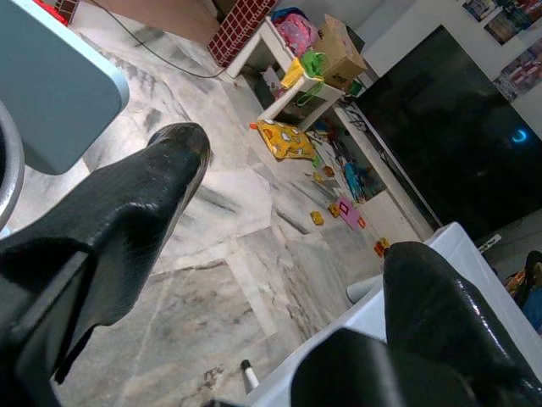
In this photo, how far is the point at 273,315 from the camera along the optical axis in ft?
3.877

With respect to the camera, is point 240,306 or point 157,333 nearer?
point 157,333

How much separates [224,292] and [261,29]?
1.290 m

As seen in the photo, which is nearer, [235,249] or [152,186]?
[152,186]

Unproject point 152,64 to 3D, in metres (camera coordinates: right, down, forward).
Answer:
(-0.488, -0.570, 1.422)

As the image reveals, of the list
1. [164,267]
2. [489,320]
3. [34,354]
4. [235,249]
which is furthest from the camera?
[235,249]

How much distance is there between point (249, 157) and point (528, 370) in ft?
4.991

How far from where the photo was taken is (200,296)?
1.033 metres

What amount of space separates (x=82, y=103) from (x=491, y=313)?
0.455 m

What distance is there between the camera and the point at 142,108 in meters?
1.258

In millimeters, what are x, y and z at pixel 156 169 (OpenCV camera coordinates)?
(-22, -6, 66)

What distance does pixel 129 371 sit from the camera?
808mm

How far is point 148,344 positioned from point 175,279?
0.643 feet

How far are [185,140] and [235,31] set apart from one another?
72.36 inches

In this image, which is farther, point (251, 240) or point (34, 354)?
point (251, 240)

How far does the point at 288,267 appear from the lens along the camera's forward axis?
53.20 inches

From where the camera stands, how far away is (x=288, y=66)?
64.50 inches

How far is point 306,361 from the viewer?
0.049 metres

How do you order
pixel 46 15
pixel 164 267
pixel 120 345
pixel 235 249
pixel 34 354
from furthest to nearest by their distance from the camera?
pixel 235 249, pixel 164 267, pixel 120 345, pixel 46 15, pixel 34 354

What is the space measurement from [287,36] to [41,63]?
144.4 centimetres

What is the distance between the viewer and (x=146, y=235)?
6.0 centimetres

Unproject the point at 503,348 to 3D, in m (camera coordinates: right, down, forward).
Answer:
(0.042, 0.026, 0.061)

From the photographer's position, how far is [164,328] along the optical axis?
91.4cm
